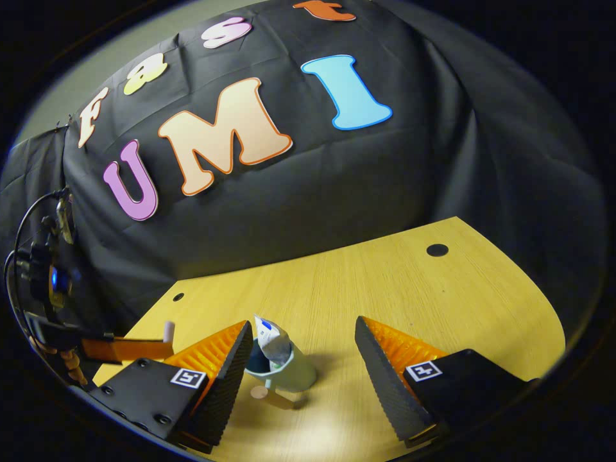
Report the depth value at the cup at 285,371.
about 6.7 inches

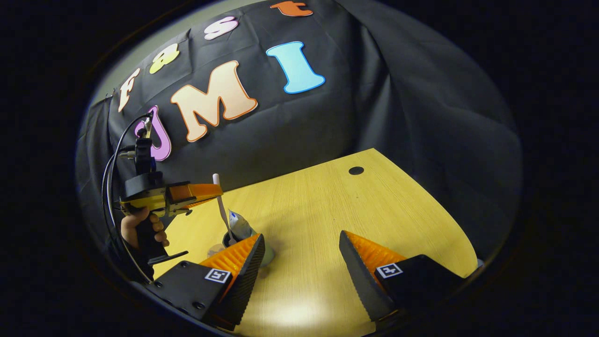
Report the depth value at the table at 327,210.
about 14.1 inches

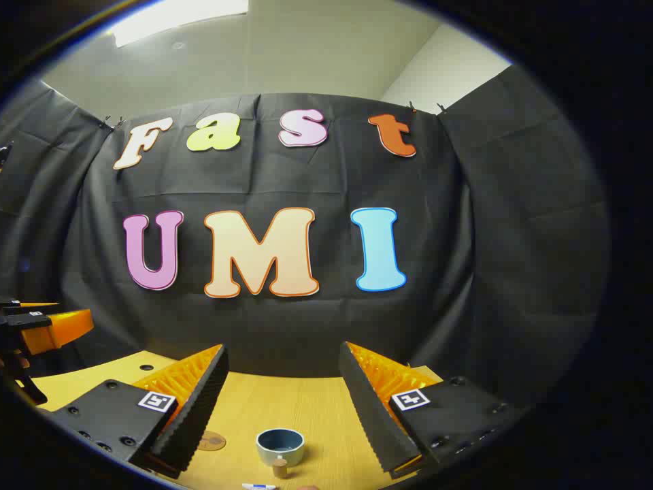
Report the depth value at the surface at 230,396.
about 16.1 inches

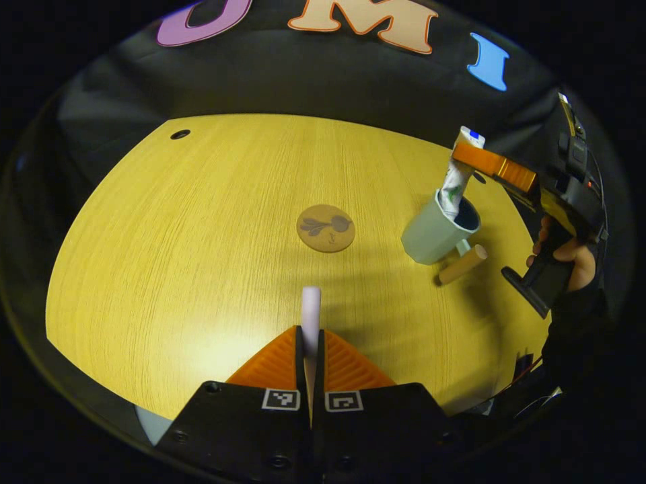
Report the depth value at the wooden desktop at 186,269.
about 9.3 inches

